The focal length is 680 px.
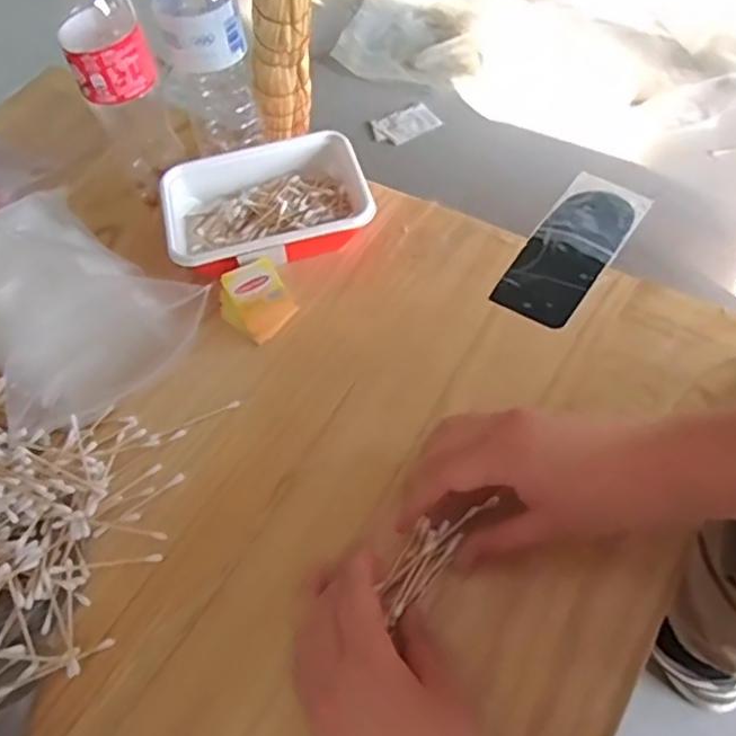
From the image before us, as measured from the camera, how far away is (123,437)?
0.48 metres

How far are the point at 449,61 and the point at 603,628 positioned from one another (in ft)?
4.29

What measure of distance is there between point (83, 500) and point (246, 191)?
299mm

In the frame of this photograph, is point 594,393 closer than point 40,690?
No

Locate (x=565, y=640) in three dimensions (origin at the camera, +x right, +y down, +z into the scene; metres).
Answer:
(0.114, 0.160, 0.408)

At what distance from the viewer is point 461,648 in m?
0.40

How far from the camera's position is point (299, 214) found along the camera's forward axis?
55.7cm

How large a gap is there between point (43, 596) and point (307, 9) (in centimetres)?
44.4

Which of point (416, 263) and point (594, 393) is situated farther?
point (416, 263)

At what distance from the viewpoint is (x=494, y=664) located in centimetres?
39.5

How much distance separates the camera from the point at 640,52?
143.9 centimetres

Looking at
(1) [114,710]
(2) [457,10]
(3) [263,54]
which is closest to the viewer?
(1) [114,710]

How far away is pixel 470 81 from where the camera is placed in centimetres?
143.0

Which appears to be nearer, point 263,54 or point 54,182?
point 263,54

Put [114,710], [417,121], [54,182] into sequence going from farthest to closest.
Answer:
1. [417,121]
2. [54,182]
3. [114,710]

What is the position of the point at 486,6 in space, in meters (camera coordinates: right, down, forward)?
(0.256, -0.795, 1.517)

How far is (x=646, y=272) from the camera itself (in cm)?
121.4

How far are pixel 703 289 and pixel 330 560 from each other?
3.241 feet

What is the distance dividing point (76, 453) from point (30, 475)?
3.2cm

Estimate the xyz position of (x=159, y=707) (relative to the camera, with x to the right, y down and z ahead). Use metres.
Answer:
(-0.124, 0.202, 0.392)

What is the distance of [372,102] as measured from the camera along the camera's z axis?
140.8 centimetres

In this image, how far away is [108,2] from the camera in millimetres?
467

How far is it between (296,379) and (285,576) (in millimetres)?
143
